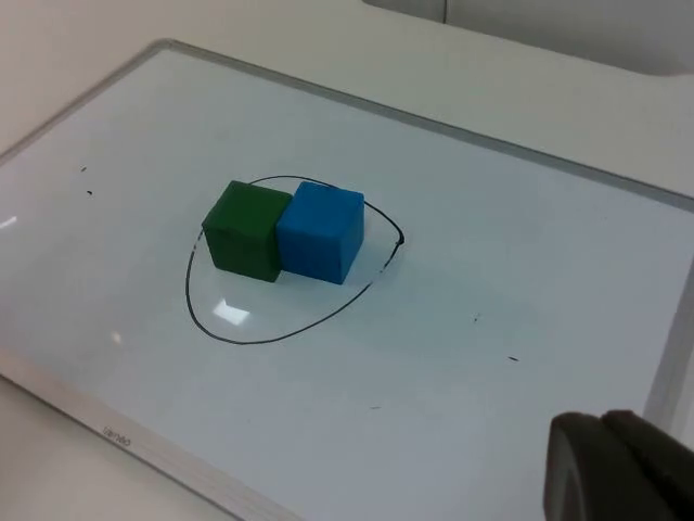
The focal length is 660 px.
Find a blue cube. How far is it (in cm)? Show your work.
Pixel: (319, 230)
Endpoints: (309, 275), (330, 187)
Span in the image = sqrt((330 - 309)**2 + (275 - 187)**2) = 90 px
Real span ~ 6.7 cm
Depth = focal length * real span / span in the image = 660 * 6.7 / 90 = 49.1 cm
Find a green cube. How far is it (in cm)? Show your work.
Pixel: (240, 225)
Endpoints: (236, 273), (255, 186)
Span in the image = sqrt((255 - 236)**2 + (273 - 186)**2) = 89 px
Real span ~ 6.6 cm
Depth = focal length * real span / span in the image = 660 * 6.6 / 89 = 48.9 cm
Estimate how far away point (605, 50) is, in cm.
71.1
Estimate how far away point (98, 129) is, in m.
0.628
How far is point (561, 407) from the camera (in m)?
0.422
